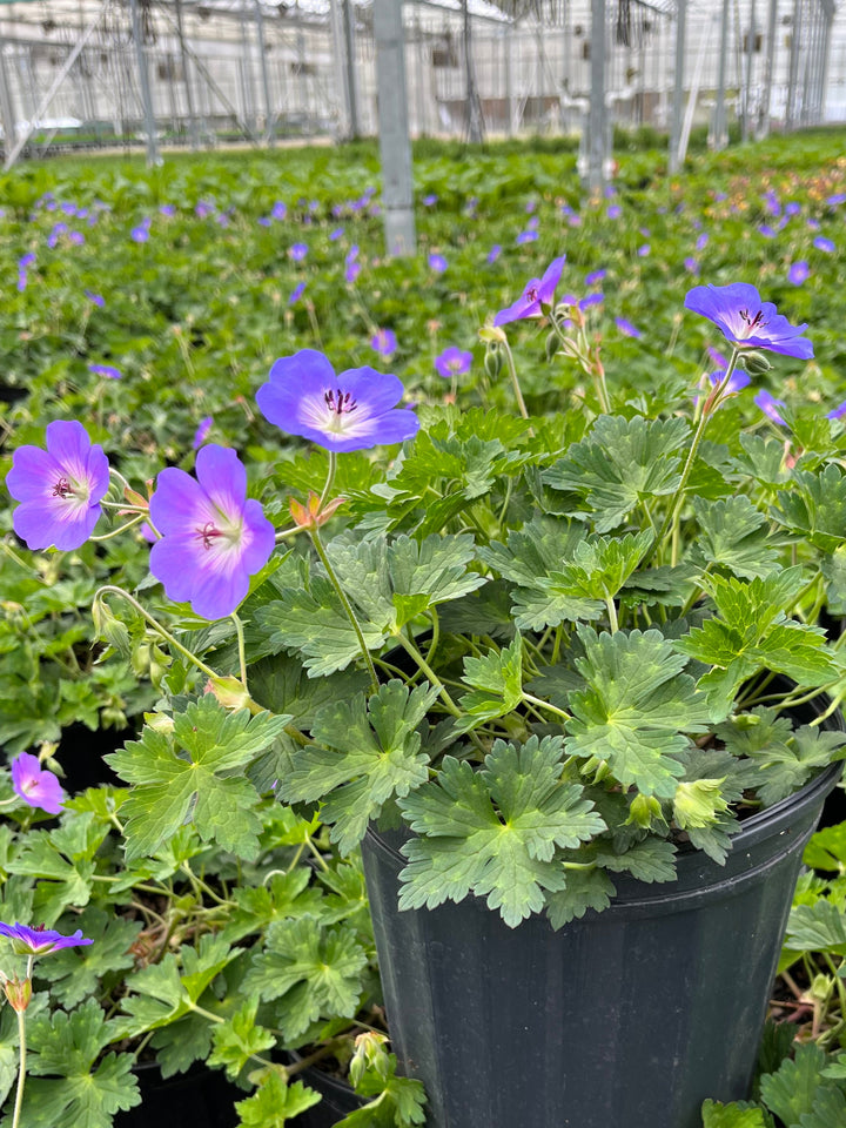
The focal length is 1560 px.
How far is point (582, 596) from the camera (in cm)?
53.4
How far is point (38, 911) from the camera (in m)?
0.71
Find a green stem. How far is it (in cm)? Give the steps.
Pixel: (344, 605)
Edge pixels: (311, 529), (377, 692)
Apparent size = √((377 - 311)² + (692 - 529)²) = 176 px
Physical size ≈ 5.6 cm
Depth = focal length · physical size / apparent size = 1560 · 5.6 / 176 = 49.6 cm
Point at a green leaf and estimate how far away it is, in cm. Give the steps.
Pixel: (496, 831)
Edge pixels: (400, 894), (573, 784)
Apparent size = √((573 - 400)² + (894 - 784)²) = 205 px
Physical size ≈ 6.6 cm
Depth = focal length · physical size / apparent size = 1560 · 6.6 / 205 = 50.2 cm
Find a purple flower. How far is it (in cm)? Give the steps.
Pixel: (208, 534)
Edge pixels: (206, 447), (210, 618)
Apparent size = √((210 - 206)² + (618 - 447)²) = 171 px
Physical size ≈ 5.1 cm
Depth = focal length · physical size / apparent size = 1560 · 5.1 / 171 = 46.5 cm
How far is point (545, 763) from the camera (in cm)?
50.3
